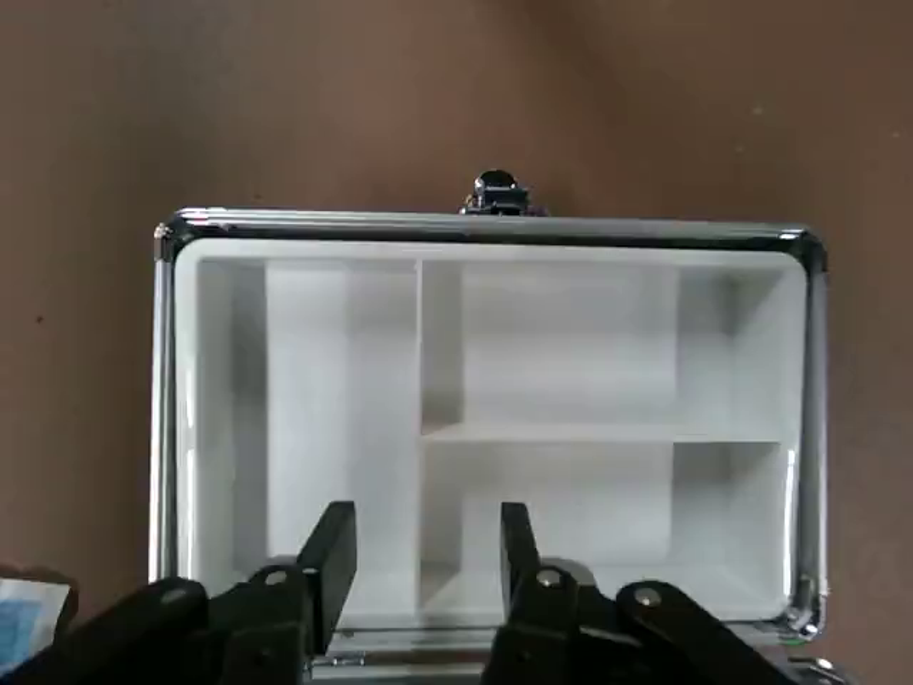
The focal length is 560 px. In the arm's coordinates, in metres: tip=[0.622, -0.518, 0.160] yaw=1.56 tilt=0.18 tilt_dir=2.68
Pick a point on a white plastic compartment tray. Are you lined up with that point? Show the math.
White plastic compartment tray: pixel (614, 388)
Where the gripper would land: (427, 476)
Error right in the picture ≈ 0.078 m
Error up in the picture ≈ 0.037 m
Picture right, in the arm's axes = (cos(yaw), sin(yaw)) = (cos(1.56), sin(1.56)) = (0.011, 1.000)
Picture up, in the arm's axes = (-sin(yaw), cos(yaw)) = (-1.000, 0.011)
Move = error right × picture right + error up × picture up = 0.078 × (0.011, 1.000) + 0.037 × (-1.000, 0.011) = (-0.036, 0.078) m
Goal = tip + move = (0.622, -0.518) + (-0.036, 0.078) = (0.586, -0.440) m
Length of the move = √((-0.036)² + 0.078²) = 0.086 m
Lined up (within 0.02 m)? 0.086 ≥ 0.02, so no
